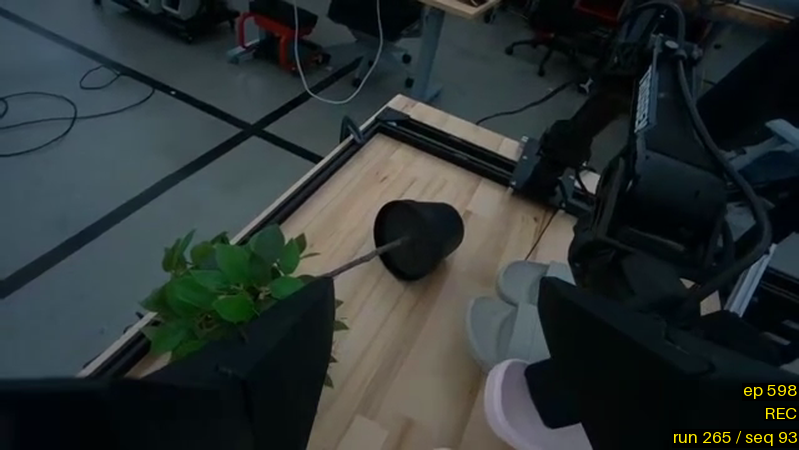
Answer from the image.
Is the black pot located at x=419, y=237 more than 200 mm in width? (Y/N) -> N.
